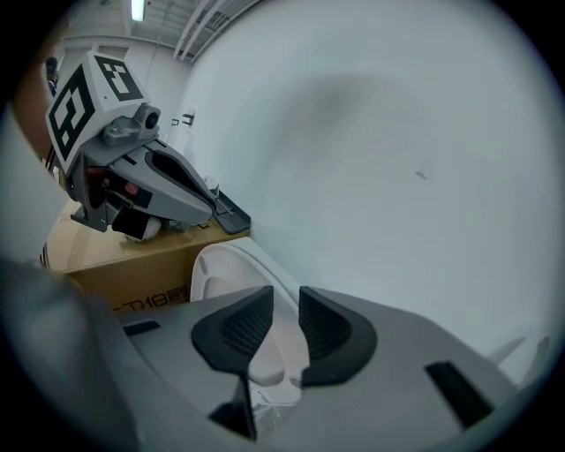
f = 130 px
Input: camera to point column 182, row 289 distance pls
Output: approx. 39.5 centimeters
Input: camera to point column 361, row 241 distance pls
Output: approx. 29.2 centimeters
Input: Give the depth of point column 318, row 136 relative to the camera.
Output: approx. 32.2 centimeters
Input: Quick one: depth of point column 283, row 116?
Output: approx. 37.7 centimeters
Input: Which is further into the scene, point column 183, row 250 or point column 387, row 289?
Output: point column 183, row 250
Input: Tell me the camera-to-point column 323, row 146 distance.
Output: approx. 31.9 centimeters
